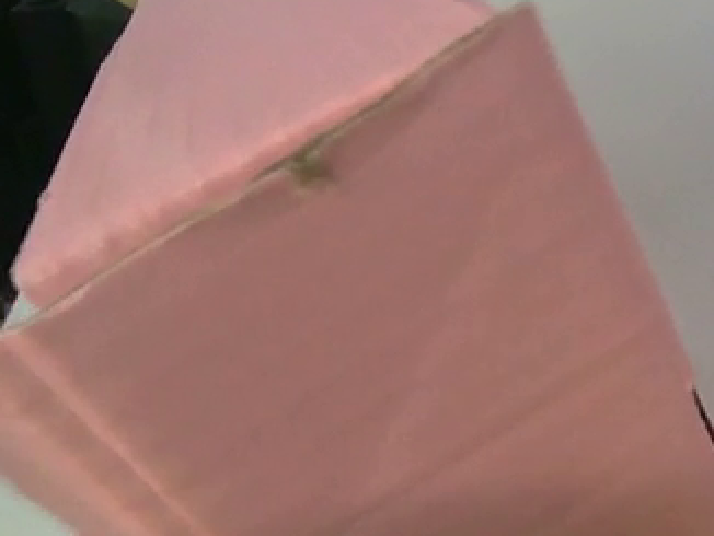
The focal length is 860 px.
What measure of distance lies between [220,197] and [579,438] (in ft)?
0.128

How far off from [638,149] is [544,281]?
28.2 centimetres

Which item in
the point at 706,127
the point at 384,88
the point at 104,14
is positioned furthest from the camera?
the point at 706,127

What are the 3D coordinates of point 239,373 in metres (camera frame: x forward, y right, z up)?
(0.070, -0.009, -0.009)

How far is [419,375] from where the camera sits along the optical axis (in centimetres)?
7.3

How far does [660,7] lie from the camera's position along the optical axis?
0.363 meters

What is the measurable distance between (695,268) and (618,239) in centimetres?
24.3

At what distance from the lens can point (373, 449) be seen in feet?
0.245

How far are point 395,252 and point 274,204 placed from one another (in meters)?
0.010

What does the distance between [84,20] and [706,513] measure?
0.157 meters

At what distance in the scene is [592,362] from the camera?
75mm

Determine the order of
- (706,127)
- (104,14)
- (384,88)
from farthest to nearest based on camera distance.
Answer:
(706,127), (104,14), (384,88)

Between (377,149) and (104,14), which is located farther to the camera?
(104,14)

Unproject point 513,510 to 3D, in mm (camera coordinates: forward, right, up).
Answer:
(79, 15, -23)

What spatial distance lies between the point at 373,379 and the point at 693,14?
331 mm

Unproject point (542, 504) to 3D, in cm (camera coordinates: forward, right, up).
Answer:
(8.0, 1.8, -2.3)

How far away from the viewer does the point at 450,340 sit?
0.236 feet

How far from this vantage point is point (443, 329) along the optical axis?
2.82 inches

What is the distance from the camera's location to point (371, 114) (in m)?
0.065

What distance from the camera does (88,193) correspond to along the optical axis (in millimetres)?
75

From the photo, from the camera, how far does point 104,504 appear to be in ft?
0.244

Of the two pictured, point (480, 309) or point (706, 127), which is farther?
point (706, 127)

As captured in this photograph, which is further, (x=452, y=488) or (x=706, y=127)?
(x=706, y=127)
